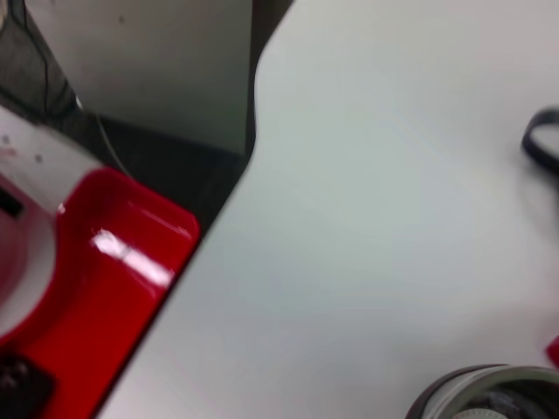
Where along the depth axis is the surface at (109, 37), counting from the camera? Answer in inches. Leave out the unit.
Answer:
29.1
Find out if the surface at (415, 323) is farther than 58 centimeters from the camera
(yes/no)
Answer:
No
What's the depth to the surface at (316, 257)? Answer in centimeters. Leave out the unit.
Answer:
24.8
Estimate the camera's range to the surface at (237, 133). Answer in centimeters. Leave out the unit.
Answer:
90.6
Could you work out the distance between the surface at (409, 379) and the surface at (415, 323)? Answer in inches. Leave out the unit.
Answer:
1.0
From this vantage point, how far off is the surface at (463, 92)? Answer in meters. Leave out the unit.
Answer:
0.276
